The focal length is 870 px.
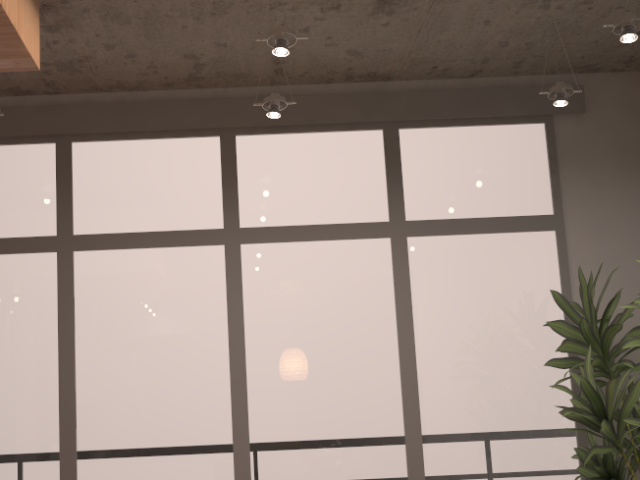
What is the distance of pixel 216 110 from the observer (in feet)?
17.7

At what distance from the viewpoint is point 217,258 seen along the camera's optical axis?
17.2 ft

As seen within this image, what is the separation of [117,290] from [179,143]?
0.99 meters

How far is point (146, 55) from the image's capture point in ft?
16.0

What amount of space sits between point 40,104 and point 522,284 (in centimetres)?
318

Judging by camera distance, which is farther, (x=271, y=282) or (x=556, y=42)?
(x=271, y=282)

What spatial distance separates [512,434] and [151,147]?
2789 mm

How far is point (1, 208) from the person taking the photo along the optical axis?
5.18 m

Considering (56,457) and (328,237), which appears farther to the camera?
(328,237)

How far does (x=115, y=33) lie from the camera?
4583mm

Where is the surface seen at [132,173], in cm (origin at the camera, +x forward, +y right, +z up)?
(530, -116, 41)

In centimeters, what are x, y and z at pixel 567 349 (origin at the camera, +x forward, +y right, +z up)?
(478, 133, -60)

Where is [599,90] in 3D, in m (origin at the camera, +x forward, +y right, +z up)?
(5.68, 1.75, 0.94)

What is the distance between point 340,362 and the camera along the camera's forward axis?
5.19 meters

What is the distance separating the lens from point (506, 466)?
5.17 meters

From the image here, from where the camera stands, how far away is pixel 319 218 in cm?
535

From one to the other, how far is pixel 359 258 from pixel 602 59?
191cm

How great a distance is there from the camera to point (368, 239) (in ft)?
17.6

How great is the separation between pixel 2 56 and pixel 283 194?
103 inches

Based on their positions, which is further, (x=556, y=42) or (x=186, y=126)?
(x=186, y=126)

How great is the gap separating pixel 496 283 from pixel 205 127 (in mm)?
2019
